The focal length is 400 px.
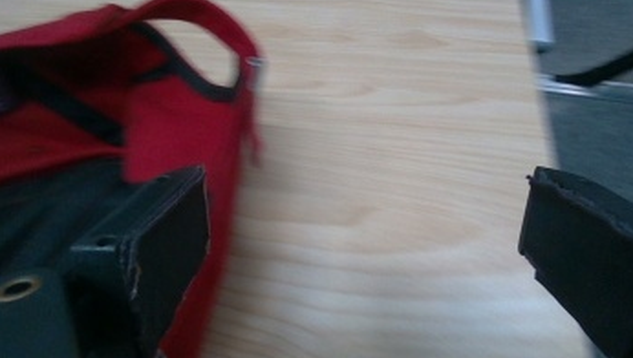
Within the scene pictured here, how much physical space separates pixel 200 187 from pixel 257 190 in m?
0.12

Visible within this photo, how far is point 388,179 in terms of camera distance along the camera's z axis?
21.2 cm

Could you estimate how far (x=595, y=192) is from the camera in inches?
3.11

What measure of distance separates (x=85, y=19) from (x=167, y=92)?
0.05 meters

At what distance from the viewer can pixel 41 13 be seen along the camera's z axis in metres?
0.36

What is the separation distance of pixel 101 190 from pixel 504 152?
217mm

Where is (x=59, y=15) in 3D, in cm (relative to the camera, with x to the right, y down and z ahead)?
(-23.1, -14.8, 35.7)

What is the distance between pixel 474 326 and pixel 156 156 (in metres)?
0.17

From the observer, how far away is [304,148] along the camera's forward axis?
23.0 cm

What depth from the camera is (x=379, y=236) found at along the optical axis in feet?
0.62

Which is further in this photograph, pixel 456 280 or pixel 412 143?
pixel 412 143

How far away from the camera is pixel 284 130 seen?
241 millimetres

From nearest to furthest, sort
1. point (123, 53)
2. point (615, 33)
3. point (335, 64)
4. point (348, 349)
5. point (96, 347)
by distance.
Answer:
point (96, 347) < point (348, 349) < point (123, 53) < point (335, 64) < point (615, 33)

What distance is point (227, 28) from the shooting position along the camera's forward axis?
19.2 centimetres

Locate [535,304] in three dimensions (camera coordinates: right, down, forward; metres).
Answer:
(0.091, 0.052, 0.164)

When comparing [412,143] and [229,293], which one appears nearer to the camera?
[229,293]

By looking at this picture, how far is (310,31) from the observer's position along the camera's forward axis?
31.2cm

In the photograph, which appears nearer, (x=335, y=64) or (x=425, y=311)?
(x=425, y=311)

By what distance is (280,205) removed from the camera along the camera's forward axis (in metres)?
0.21

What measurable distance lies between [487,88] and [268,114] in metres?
0.14

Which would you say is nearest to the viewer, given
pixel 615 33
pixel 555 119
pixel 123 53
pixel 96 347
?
pixel 96 347

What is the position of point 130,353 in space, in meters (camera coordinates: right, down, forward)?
(-0.032, 0.030, 0.069)

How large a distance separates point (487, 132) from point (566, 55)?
1.30 metres
